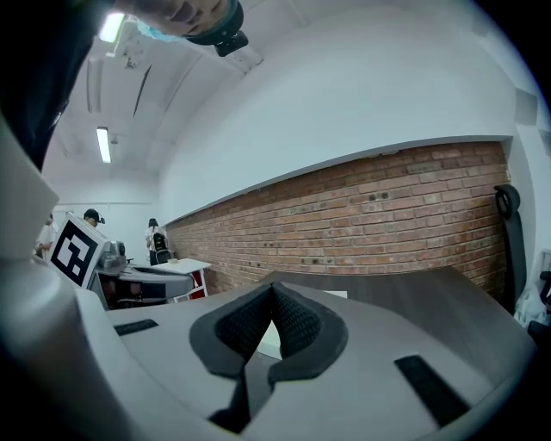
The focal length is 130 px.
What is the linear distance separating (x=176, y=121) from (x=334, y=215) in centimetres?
294.8

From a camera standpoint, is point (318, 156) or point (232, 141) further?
point (232, 141)

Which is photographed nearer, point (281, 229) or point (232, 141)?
point (281, 229)

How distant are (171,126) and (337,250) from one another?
10.610 ft

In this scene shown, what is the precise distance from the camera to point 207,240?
5.339 ft

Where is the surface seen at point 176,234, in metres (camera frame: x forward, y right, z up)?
(2.537, -2.238, -0.398)

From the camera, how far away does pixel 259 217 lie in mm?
1082

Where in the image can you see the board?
(337,295)

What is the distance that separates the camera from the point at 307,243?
33.43 inches

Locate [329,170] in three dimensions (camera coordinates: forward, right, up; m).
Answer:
(0.751, 0.345, 0.296)

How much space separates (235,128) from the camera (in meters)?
1.035

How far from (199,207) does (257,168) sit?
97.8cm

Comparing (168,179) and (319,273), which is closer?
(319,273)

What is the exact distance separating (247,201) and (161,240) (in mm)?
2399

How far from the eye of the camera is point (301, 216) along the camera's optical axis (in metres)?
0.870

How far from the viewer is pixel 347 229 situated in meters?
0.706

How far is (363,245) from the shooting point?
0.651 meters

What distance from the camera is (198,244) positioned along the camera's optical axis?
1802 millimetres
